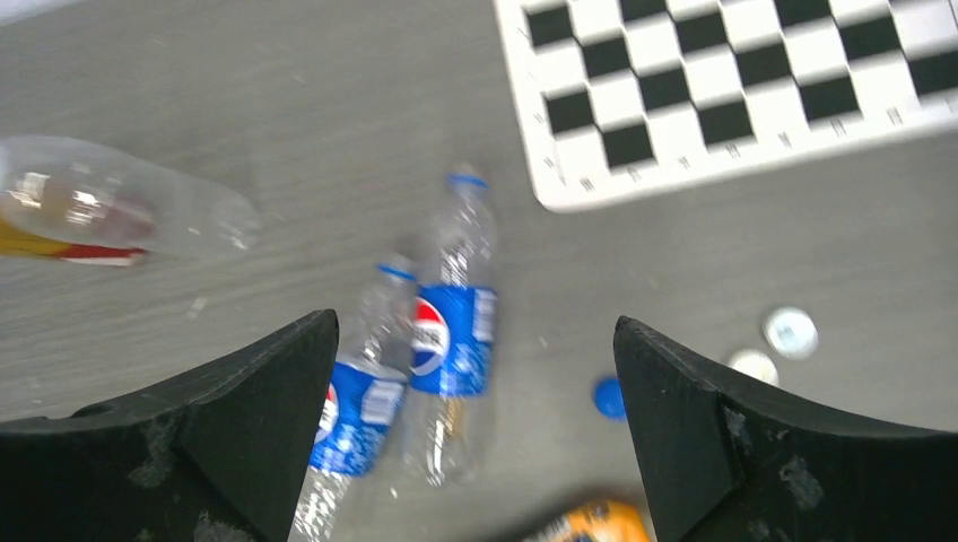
To crop away whatever lies beyond the blue cap at pixel [607, 398], on the side opposite the white bottle cap at pixel [790, 330], which edge of the image would you trim, right or left? Answer: left
To correct an aim that landed on the blue cap at pixel [607, 398] when the white bottle cap at pixel [790, 330] was the target, which way in the image should it move, left or right? Answer: right
